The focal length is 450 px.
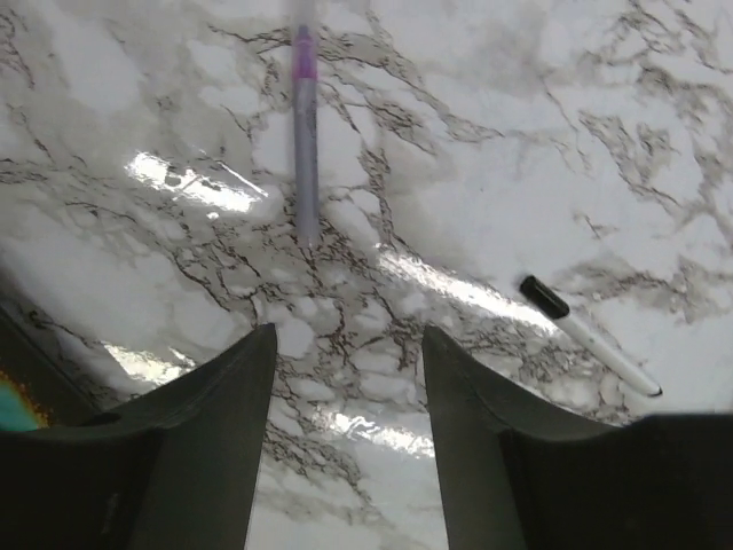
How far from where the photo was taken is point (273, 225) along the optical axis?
227 millimetres

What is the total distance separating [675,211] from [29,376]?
1.195 ft

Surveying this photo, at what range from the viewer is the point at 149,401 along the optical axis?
8.6cm

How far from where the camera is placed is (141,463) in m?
0.063

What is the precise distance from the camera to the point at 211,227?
0.220 metres

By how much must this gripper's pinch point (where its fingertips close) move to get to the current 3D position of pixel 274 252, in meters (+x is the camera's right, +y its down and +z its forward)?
(-0.042, -0.033, 0.079)

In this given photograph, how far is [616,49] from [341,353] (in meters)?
0.236

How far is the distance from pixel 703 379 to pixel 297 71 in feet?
1.064

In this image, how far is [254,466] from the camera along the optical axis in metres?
0.121

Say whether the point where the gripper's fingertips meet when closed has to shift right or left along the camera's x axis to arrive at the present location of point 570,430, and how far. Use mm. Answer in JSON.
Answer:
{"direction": "right", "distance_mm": 36}

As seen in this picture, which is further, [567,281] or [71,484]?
[567,281]

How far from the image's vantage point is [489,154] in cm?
24.9

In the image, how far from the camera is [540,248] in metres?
0.263

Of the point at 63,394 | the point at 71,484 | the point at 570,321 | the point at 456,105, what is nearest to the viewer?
the point at 71,484

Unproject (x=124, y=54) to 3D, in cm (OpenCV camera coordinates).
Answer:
(-11.2, -10.3, 20.3)

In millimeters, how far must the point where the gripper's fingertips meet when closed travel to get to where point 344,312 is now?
92

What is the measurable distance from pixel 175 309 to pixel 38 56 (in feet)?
0.415

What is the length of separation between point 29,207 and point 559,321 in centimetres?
28.3

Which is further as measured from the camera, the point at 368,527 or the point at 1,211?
the point at 368,527

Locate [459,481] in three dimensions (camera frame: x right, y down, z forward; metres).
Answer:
(0.019, 0.042, 0.093)

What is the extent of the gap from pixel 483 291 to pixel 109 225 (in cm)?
19.7

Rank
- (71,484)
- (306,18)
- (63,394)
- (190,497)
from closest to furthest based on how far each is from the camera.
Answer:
(71,484), (190,497), (63,394), (306,18)

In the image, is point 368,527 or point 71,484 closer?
point 71,484

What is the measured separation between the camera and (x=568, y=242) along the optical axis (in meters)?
0.266

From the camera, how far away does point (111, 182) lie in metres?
0.208

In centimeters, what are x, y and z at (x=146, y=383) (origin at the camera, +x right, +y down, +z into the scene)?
(-11.2, 5.1, 22.3)

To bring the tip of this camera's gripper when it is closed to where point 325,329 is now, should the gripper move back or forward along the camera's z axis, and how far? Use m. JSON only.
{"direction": "forward", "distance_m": 0.090}
